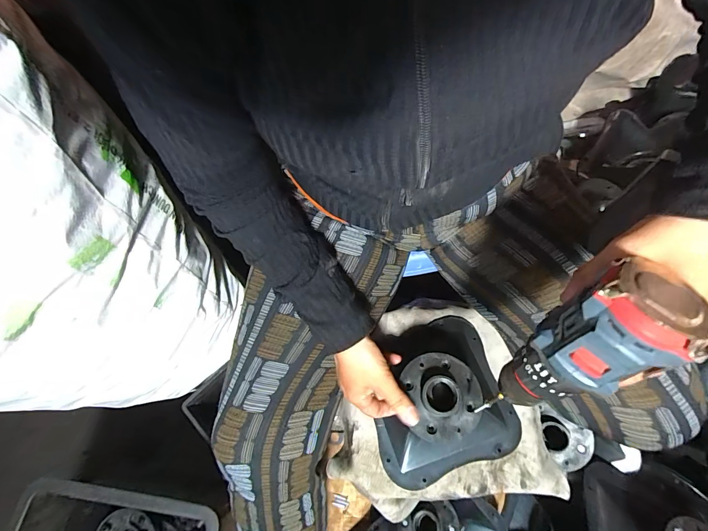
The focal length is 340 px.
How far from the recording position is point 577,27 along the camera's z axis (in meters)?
0.200

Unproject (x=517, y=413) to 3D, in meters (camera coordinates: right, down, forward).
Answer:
(0.218, 0.197, 0.448)

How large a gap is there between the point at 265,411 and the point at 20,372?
0.859ft

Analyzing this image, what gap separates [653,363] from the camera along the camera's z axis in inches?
7.37

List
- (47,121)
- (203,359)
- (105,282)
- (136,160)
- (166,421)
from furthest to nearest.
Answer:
(166,421)
(203,359)
(136,160)
(105,282)
(47,121)

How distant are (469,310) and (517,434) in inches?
6.73

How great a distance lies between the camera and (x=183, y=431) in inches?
31.32

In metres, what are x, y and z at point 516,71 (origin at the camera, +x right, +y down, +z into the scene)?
(0.100, -0.120, 0.207)

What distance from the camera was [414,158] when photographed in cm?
22.6

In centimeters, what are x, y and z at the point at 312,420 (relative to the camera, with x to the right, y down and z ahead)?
(-5.1, 18.8, 40.8)

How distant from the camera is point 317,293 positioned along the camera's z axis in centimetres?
36.0

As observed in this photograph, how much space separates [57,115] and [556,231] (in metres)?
0.526

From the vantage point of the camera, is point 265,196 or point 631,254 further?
point 265,196

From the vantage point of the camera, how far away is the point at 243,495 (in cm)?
40.2

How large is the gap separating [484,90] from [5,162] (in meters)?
0.359

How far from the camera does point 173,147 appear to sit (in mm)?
287

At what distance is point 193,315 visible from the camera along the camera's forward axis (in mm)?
508

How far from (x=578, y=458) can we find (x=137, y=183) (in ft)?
2.284

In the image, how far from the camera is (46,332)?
348 millimetres

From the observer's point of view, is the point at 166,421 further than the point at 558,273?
Yes

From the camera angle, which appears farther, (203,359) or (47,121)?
(203,359)

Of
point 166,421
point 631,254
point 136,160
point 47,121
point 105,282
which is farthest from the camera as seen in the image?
point 166,421

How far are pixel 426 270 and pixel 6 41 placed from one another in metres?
0.537
